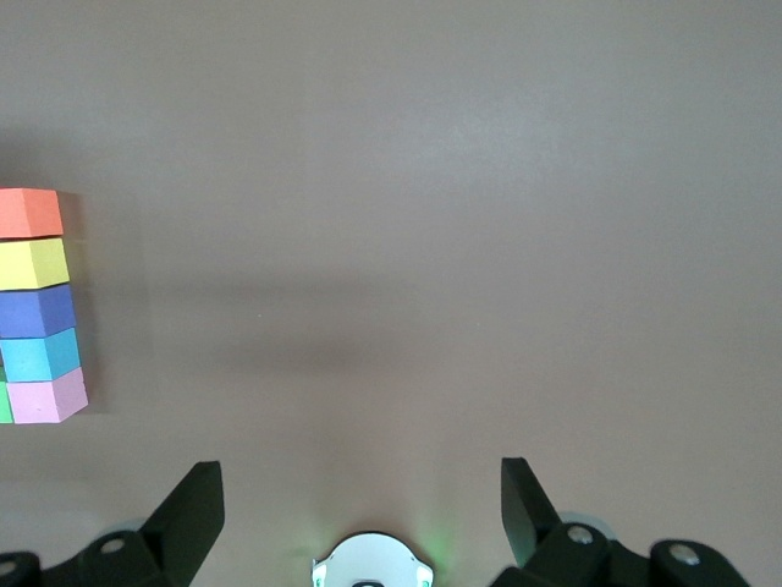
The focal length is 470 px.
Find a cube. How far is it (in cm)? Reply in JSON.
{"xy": [31, 263], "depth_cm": 59.3}
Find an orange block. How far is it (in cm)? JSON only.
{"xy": [28, 210], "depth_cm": 58.9}
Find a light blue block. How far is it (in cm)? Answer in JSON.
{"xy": [31, 360], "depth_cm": 62.0}
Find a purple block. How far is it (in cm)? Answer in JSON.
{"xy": [37, 312], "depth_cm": 60.6}
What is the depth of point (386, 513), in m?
0.73
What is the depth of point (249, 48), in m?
0.60
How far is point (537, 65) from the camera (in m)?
0.59
